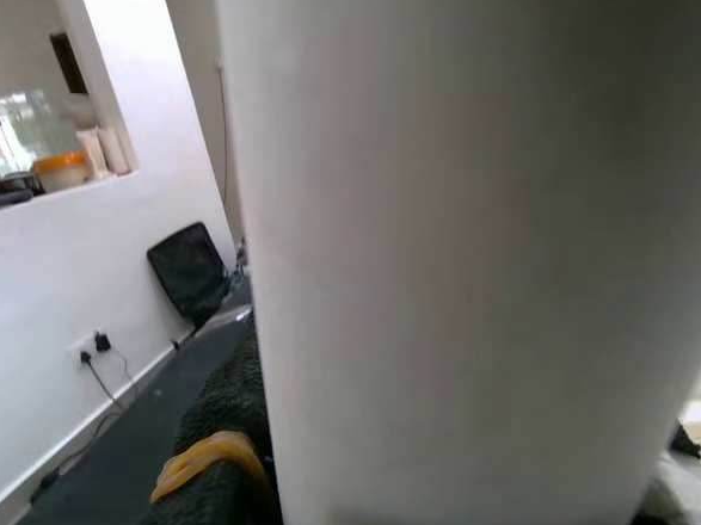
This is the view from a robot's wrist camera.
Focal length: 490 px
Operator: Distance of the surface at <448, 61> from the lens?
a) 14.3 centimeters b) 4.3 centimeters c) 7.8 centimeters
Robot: b
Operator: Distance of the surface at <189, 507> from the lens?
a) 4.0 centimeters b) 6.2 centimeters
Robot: b
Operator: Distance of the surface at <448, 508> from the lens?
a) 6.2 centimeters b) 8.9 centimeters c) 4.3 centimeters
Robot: a
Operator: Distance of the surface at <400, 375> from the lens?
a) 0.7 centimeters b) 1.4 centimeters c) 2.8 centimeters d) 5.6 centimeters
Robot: d
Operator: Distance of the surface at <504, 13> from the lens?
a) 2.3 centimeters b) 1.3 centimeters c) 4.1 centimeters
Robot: c
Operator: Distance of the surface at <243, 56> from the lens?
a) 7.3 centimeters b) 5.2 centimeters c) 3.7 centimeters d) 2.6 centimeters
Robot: b
